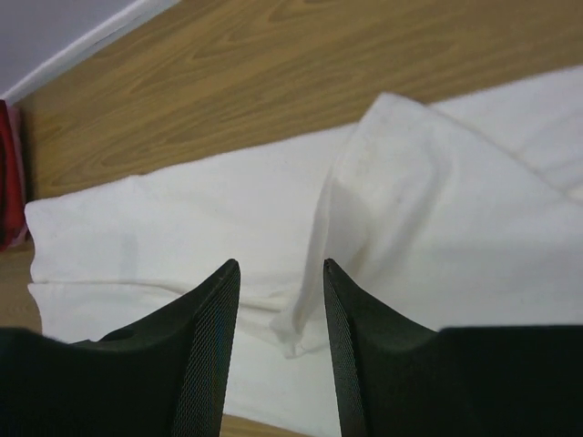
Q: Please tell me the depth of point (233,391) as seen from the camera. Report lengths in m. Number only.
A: 0.307
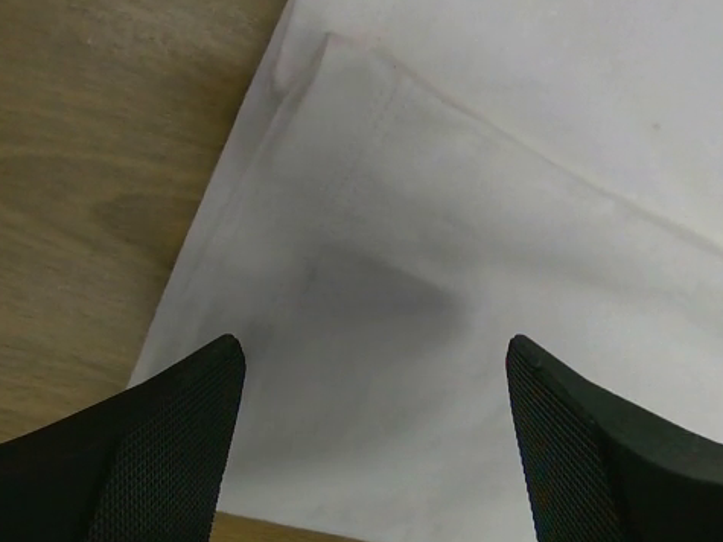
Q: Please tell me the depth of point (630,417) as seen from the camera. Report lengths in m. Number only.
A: 0.090
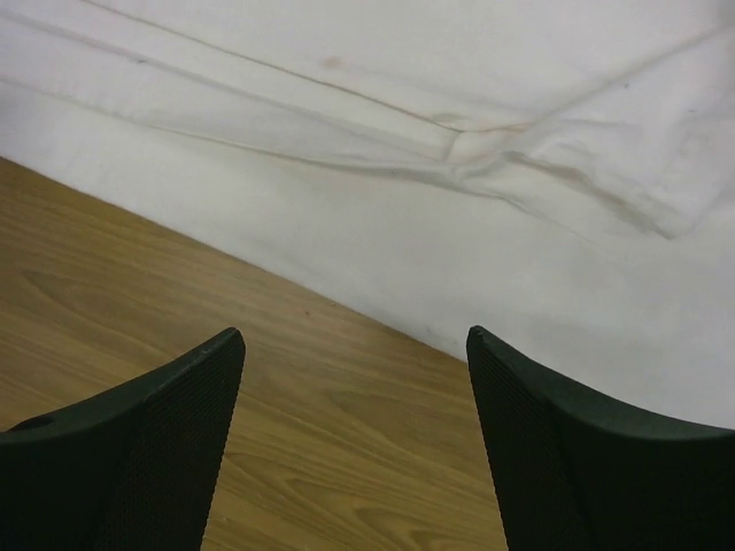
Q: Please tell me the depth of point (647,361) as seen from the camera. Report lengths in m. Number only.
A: 0.214
